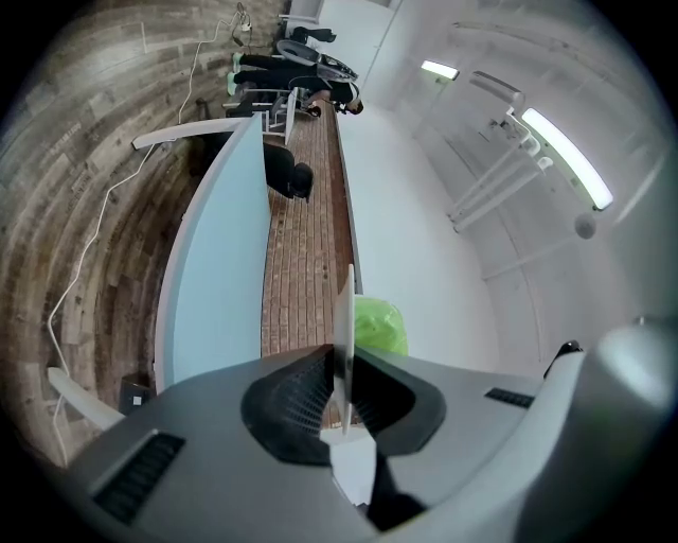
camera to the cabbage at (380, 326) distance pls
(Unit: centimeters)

11.5 centimeters

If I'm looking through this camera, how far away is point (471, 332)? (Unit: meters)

1.176 meters

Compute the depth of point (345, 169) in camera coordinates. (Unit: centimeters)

147.1 centimeters

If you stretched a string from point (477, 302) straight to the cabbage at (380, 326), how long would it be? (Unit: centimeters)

188.2 centimeters

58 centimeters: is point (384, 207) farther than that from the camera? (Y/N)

Y

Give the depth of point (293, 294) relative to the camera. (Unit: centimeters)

103.8 centimeters

